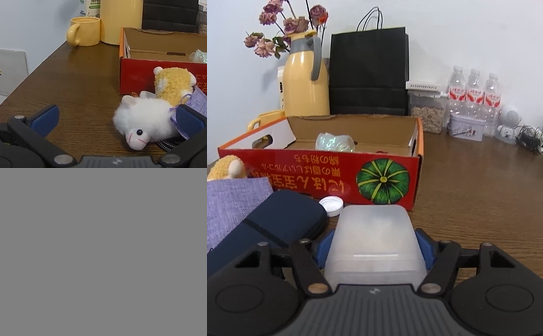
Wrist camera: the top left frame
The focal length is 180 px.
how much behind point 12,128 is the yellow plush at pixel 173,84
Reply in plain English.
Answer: Roughly 14.5 centimetres.
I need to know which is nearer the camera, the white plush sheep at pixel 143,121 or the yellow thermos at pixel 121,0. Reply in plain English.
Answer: The white plush sheep, it seems.
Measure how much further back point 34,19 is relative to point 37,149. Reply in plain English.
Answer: Point 34,19 is farther by 76.6 centimetres.
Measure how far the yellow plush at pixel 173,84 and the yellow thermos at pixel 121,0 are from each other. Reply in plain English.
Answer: approx 36.2 centimetres
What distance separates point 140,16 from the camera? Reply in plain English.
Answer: It's about 53.8 centimetres away.
